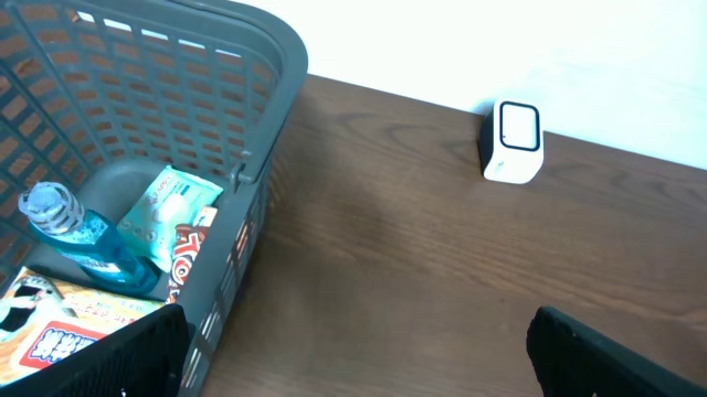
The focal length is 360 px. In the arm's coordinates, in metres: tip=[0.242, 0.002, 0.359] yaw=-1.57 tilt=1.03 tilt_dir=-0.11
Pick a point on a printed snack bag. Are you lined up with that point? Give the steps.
Printed snack bag: at (60, 314)
Going straight down, the gripper lands: below the image
Error right in the image ≈ -0.240 m
Error up in the image ≈ 0.066 m
Image right, in the arm's axes = (cos(yaw), sin(yaw)) = (cos(-1.57), sin(-1.57)) = (0.001, -1.000)
Image up, in the arm's axes = (-sin(yaw), cos(yaw)) = (1.000, 0.001)
Move = error right * image right + error up * image up = -0.240 * (0.001, -1.000) + 0.066 * (1.000, 0.001) = (0.066, 0.240) m
Target = tip + move = (0.242, 0.002) + (0.066, 0.240) = (0.308, 0.242) m
Length of the move = sqrt(0.066^2 + 0.240^2) = 0.249 m
Lined up (within 0.02 m)? 0.249 >= 0.02, so no
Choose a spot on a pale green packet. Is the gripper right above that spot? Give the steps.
Pale green packet: at (178, 193)
Going straight down, the gripper lands: below the image
Error right in the image ≈ -0.168 m
Error up in the image ≈ 0.221 m
Image right, in the arm's axes = (cos(yaw), sin(yaw)) = (cos(-1.57), sin(-1.57)) = (0.001, -1.000)
Image up, in the arm's axes = (-sin(yaw), cos(yaw)) = (1.000, 0.001)
Move = error right * image right + error up * image up = -0.168 * (0.001, -1.000) + 0.221 * (1.000, 0.001) = (0.221, 0.168) m
Target = tip + move = (0.242, 0.002) + (0.221, 0.168) = (0.463, 0.170) m
Length of the move = sqrt(0.221^2 + 0.168^2) = 0.278 m
Lined up (within 0.02 m)? 0.278 >= 0.02, so no
